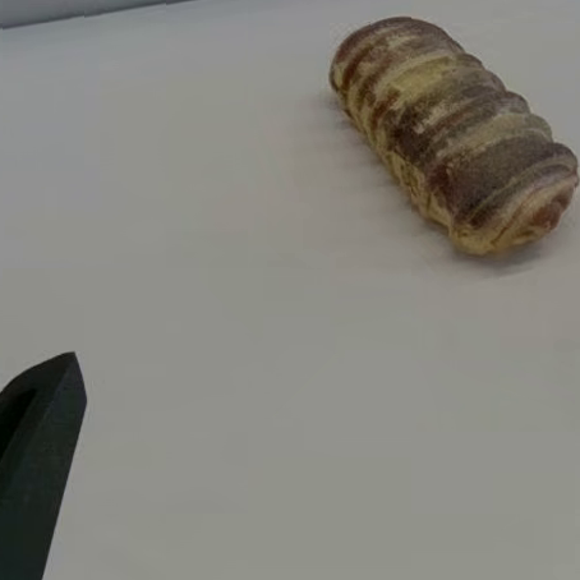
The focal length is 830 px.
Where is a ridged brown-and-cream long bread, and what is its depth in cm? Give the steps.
Pixel: (479, 166)
Endpoints: (399, 180), (501, 83)
Size in the image = √((501 − 399)² + (180 − 83)²) = 141 px
True size ≈ 6.3 cm
Distance = focal length × true size ÷ size in the image = 830 × 6.3 ÷ 141 = 37.1 cm
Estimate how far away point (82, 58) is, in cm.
47.0
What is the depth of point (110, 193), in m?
0.41
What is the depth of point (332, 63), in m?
0.43
